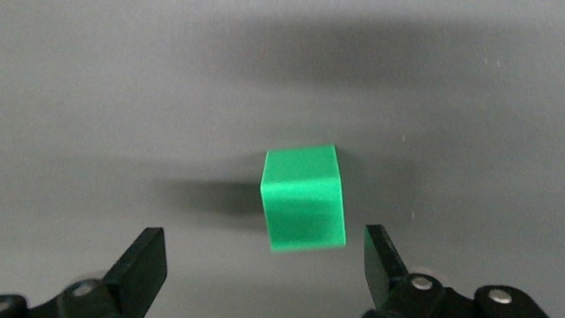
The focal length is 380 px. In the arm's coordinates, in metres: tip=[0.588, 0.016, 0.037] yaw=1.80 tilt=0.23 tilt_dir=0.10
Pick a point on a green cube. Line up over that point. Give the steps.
Green cube: at (305, 197)
Where the gripper would land: (268, 242)
Offset right in the image ≈ 0.017 m
Offset up in the image ≈ 0.024 m
Image right, in the arm's axes = (cos(yaw), sin(yaw)) = (cos(1.80), sin(1.80)) = (-0.227, 0.974)
Image up, in the arm's axes = (-sin(yaw), cos(yaw)) = (-0.974, -0.227)
Move = offset right × image right + offset up × image up = 0.017 × (-0.227, 0.974) + 0.024 × (-0.974, -0.227) = (-0.027, 0.011) m
Goal = tip + move = (0.588, 0.016) + (-0.027, 0.011) = (0.561, 0.027) m
Length of the move = √((-0.027)² + 0.011²) = 0.029 m
Lined up to begin with (within 0.02 m)? 0.029 ≥ 0.02, so no
